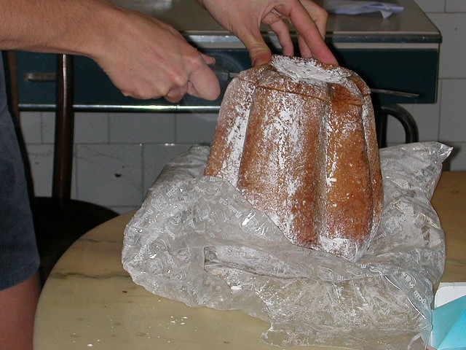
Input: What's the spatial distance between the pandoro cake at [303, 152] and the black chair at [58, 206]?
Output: approximately 751 millimeters
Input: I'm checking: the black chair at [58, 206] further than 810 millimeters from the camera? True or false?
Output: true
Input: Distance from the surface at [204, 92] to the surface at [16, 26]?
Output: approximately 269 millimeters
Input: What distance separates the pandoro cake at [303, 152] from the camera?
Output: approximately 1194 millimeters
